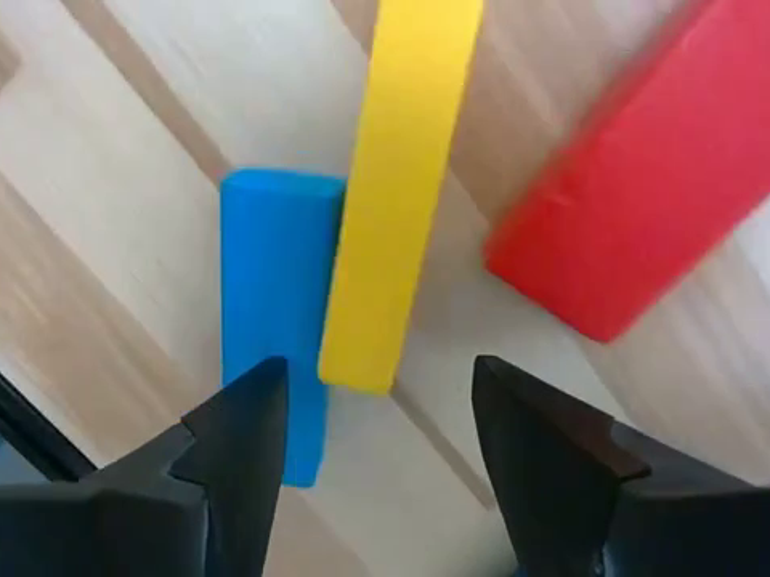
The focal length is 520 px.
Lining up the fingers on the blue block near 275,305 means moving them 22 millimetres left and 15 millimetres up.
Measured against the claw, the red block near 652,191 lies right.
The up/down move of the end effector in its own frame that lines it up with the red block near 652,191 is 41 millimetres up.
